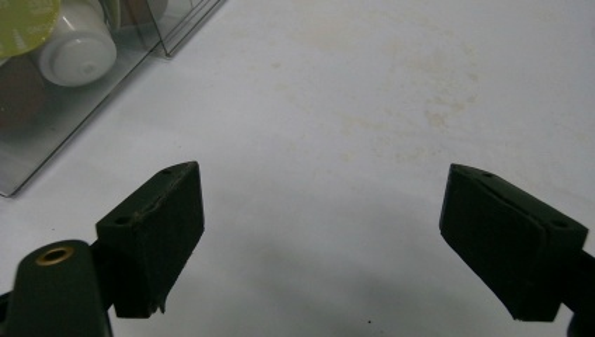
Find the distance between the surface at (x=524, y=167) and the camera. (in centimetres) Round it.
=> 16 cm
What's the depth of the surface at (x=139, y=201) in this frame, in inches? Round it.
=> 3 in
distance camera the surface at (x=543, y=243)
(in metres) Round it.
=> 0.06 m
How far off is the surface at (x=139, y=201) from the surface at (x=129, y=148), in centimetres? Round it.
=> 10 cm
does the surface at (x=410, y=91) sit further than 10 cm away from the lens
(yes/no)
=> yes
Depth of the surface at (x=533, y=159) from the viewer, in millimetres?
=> 159 mm
